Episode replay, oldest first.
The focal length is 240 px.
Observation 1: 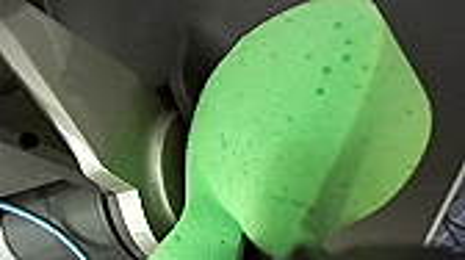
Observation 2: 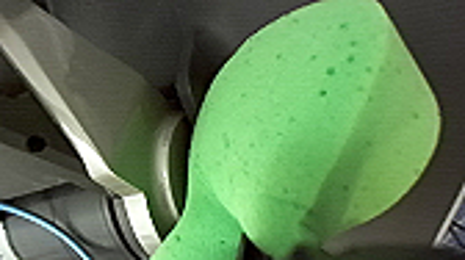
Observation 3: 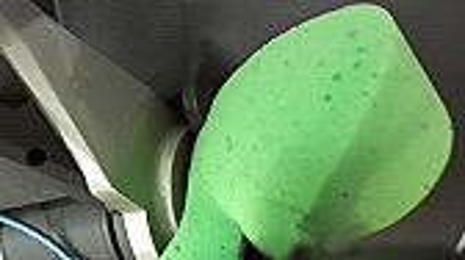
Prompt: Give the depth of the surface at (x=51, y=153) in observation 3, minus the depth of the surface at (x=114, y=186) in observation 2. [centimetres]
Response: -2.3

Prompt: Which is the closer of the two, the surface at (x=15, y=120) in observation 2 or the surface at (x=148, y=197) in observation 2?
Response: surface at (x=15, y=120) in observation 2

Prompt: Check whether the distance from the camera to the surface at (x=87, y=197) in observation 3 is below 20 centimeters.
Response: Yep.

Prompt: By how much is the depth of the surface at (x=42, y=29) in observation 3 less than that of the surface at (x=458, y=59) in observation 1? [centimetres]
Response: 4.2

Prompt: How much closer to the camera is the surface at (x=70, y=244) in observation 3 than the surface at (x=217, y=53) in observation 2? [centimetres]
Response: 4.5

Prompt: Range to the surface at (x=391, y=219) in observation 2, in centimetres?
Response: 18.6

